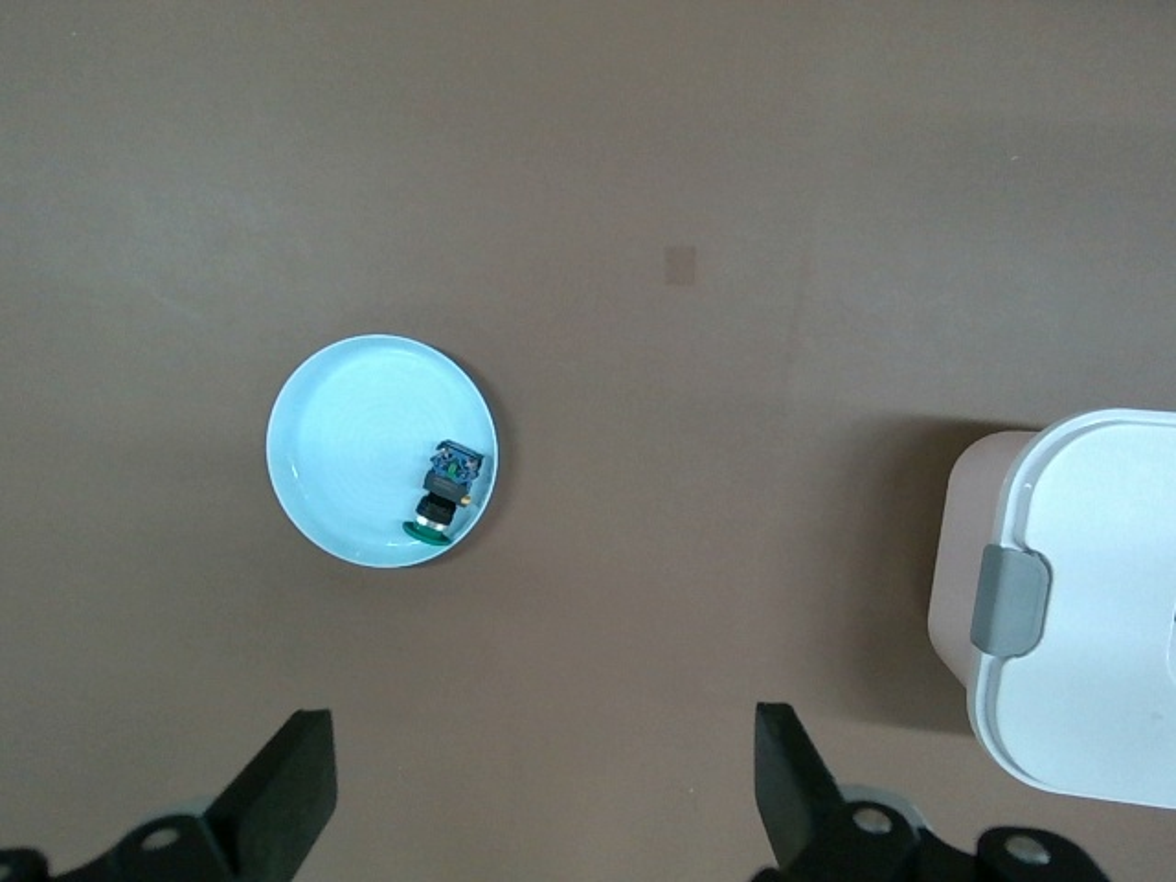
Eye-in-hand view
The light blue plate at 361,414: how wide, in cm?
Looks like 18.5 cm.
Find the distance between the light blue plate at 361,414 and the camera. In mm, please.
It's roughly 576 mm from the lens.
